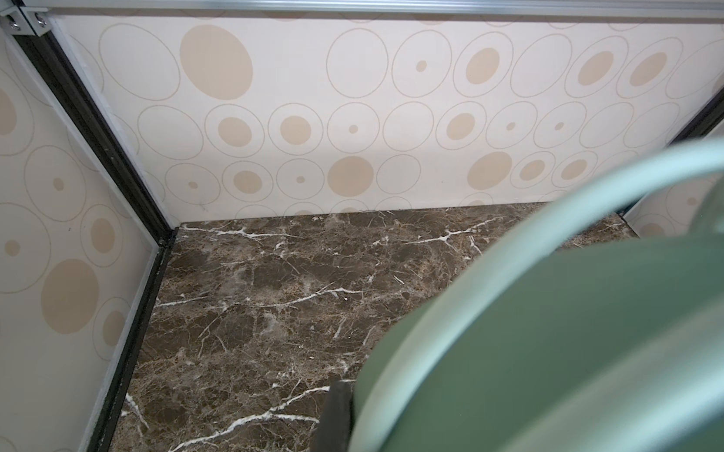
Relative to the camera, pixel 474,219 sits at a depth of 74.1 centimeters.
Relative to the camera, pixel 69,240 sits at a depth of 43.7 centimeters.
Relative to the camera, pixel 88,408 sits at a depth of 44.8 centimeters.
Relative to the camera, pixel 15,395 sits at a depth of 34.4 centimeters.
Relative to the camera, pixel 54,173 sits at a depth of 42.0 centimeters.
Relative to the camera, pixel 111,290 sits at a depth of 51.8 centimeters.
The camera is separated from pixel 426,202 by 75.1 centimeters.
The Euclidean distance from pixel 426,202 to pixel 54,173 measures 69.9 centimeters.
